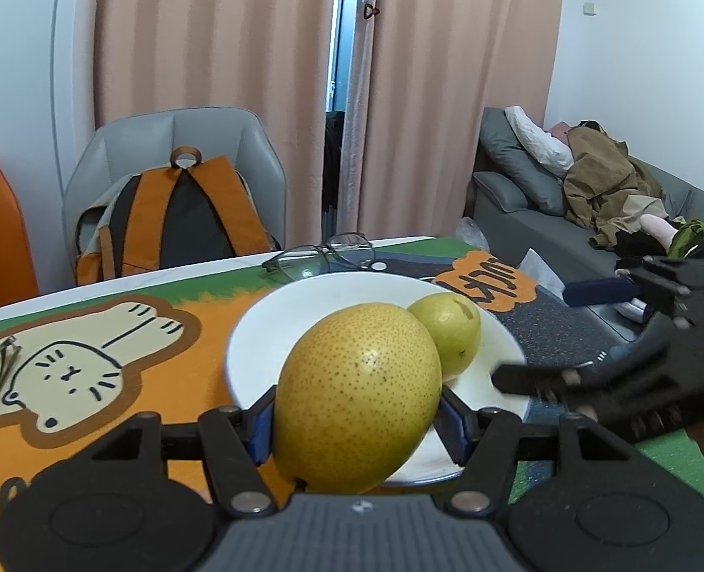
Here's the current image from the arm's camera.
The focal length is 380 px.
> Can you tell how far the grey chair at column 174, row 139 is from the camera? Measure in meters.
0.686 m or so.
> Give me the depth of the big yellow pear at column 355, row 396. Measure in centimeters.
10.6 cm.
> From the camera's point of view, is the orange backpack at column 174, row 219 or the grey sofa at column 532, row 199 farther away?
The grey sofa is farther.
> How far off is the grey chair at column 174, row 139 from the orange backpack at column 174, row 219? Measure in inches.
I get 9.3 in.
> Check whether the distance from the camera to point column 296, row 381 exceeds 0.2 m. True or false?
False
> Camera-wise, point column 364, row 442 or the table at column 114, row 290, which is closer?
It's point column 364, row 442.
